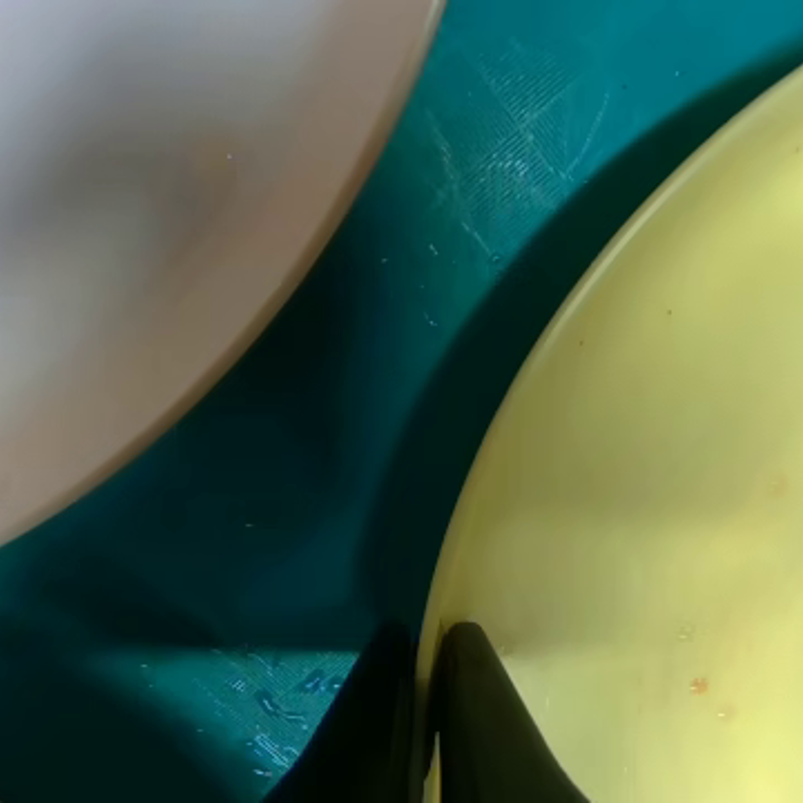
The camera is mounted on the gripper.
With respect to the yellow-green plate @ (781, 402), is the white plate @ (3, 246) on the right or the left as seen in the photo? left
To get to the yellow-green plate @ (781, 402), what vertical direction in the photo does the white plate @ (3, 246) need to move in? down
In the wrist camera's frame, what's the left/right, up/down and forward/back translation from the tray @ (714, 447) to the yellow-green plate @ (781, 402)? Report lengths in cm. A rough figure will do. right 1 centimetre, up 1 centimetre, forward 0 centimetres
